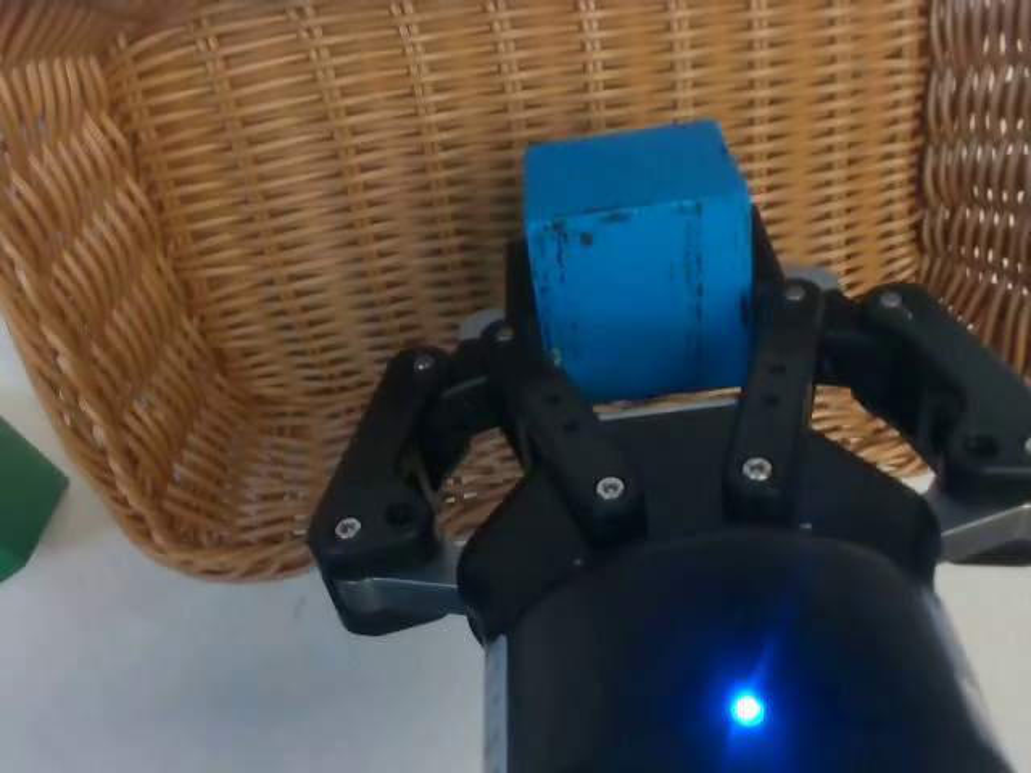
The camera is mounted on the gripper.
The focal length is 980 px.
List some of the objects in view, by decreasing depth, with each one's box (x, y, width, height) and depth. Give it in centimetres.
green block: [0, 419, 68, 162], 33.9 cm
brown wicker basket: [0, 0, 1031, 580], 30.4 cm

